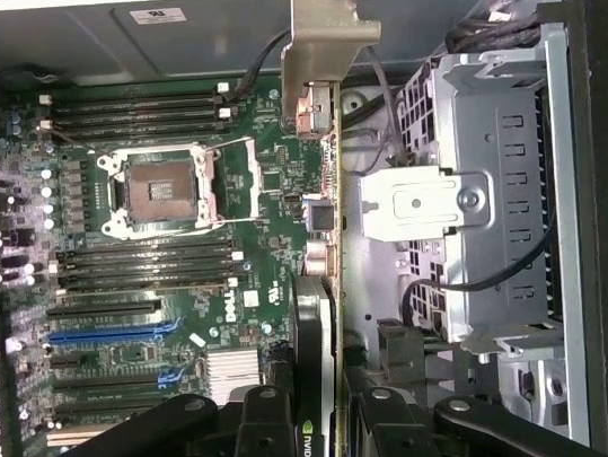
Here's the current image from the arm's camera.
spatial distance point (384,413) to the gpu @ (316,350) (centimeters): 3.9
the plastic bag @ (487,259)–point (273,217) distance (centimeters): not found
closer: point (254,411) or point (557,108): point (254,411)
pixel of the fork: can't see any fork
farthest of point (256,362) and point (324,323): point (256,362)
